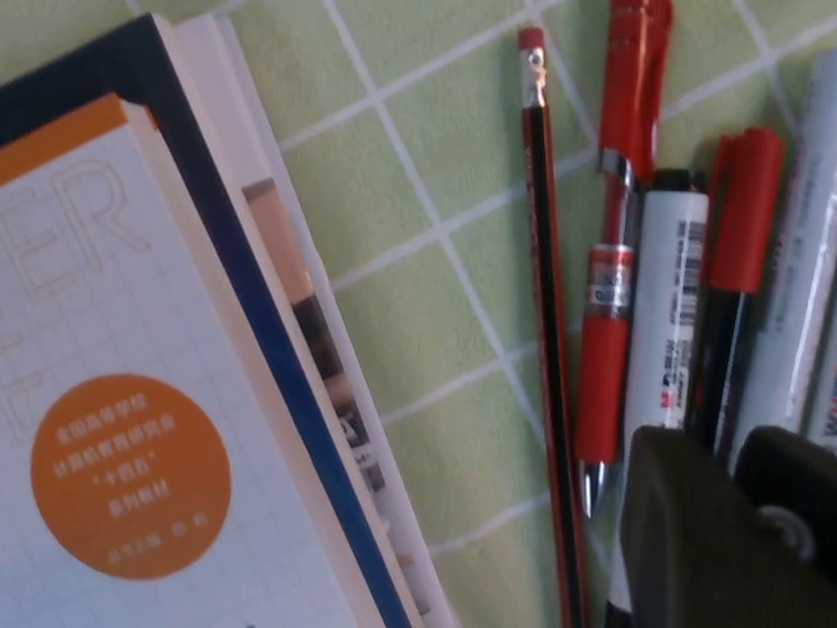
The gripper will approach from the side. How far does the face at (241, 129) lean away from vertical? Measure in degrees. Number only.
67
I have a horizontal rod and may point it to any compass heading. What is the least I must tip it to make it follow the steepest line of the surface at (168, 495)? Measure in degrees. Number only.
1
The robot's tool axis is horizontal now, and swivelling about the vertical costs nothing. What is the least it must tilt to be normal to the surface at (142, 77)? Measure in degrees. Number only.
88
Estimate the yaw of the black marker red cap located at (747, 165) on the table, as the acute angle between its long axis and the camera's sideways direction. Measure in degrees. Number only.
83
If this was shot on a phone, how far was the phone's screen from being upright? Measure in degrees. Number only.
84
